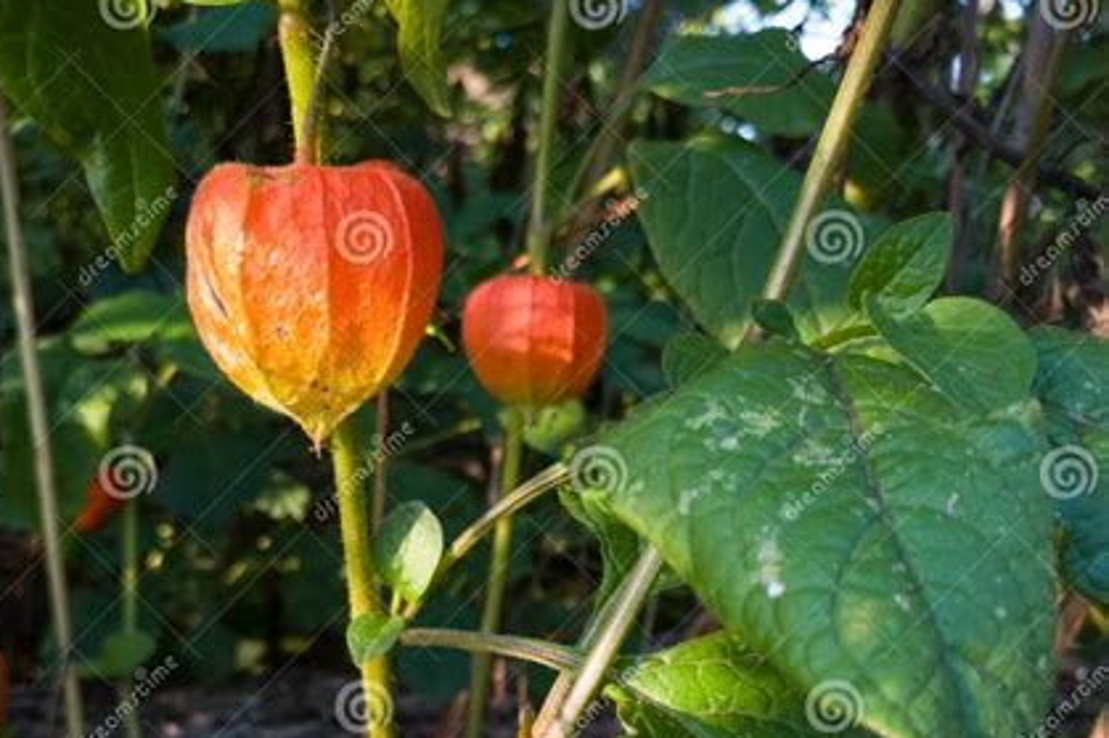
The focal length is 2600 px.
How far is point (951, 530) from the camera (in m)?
0.412
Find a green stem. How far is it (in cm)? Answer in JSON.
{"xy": [59, 591], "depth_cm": 76.8}
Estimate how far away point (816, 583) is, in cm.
40.4
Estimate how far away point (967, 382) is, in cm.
44.4
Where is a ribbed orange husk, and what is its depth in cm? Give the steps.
Location: (313, 281)
Opposite edges: (303, 165), (324, 437)
Apparent size = √((324 − 303)² + (437 − 165)²) = 273 px
Actual size ≈ 5.0 cm
Depth = focal length × actual size / apparent size = 2600 × 5.0 / 273 = 47.6 cm
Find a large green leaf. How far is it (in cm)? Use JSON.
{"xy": [872, 562], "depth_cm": 40.8}
